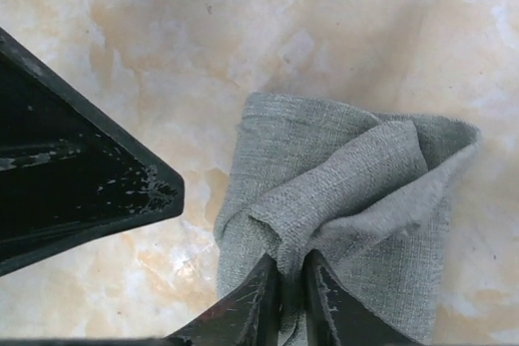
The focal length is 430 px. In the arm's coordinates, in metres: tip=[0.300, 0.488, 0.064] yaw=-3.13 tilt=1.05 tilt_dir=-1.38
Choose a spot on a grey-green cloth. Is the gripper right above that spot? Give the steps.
Grey-green cloth: pixel (346, 172)
Going straight down, the gripper lands at: (293, 258)
Offset right in the image ≈ 0.019 m
Offset up in the image ≈ 0.030 m
Image right, in the arm's axes = (cos(yaw), sin(yaw)) = (cos(-3.13), sin(-3.13)) = (-1.000, -0.012)
Image up, in the arm's axes = (-sin(yaw), cos(yaw)) = (0.012, -1.000)
Move = offset right × image right + offset up × image up = 0.019 × (-1.000, -0.012) + 0.030 × (0.012, -1.000) = (-0.019, -0.030) m
Goal = tip + move = (0.300, 0.488) + (-0.019, -0.030) = (0.281, 0.458) m
Distance to move = √((-0.019)² + (-0.030)²) = 0.036 m
Lined up (within 0.02 m)? 0.036 ≥ 0.02, so no
